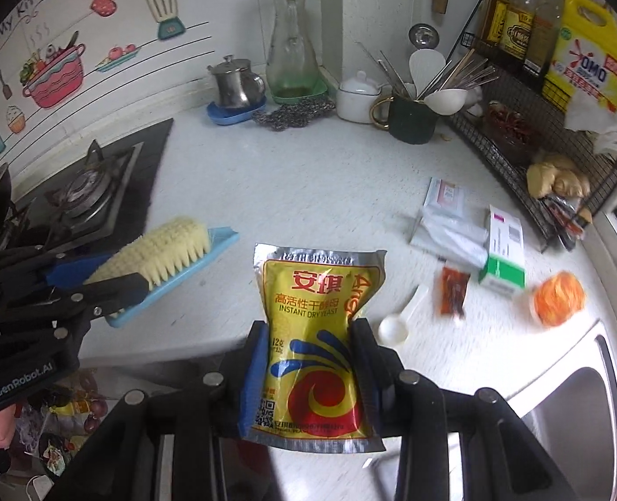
Is the surface at (x=515, y=332) at a shallower depth than the surface at (x=256, y=159)? Answer: Yes.
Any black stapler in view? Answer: No.
Camera-wise, the surface at (x=88, y=341) or the surface at (x=190, y=100), which is closer? Tell me briefly. Answer: The surface at (x=88, y=341), it seems.
Point to the small red sachet. Write 'absent' for anything that's not in the picture. Answer: (x=453, y=292)
What's the depth to the white plastic spoon at (x=399, y=321)? Answer in a sentence. Write 'absent' for anything that's not in the picture. Answer: Its depth is about 0.260 metres.
Based on this photo, what's the distance between the surface at (x=270, y=421) and the green-and-white box at (x=503, y=250)? Tell me briefly. Write 'absent' for anything that's not in the picture. Answer: Roughly 0.318 metres.
Estimate depth: the yellow yeast packet. Answer in a sentence. Write 'absent' for anything that's not in the picture. Answer: That's 0.110 metres.
